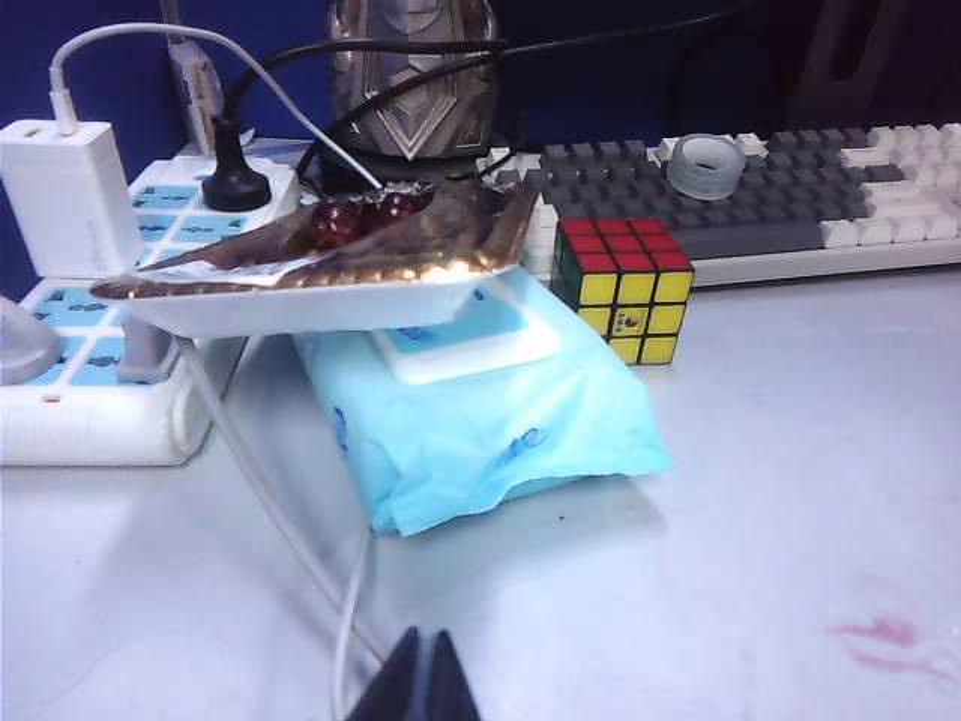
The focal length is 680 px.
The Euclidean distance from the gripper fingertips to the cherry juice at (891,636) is 21 cm.
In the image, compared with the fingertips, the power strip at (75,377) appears higher.
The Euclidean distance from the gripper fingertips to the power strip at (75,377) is 24 cm.
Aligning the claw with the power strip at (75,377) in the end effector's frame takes 16 cm left and 6 cm down.
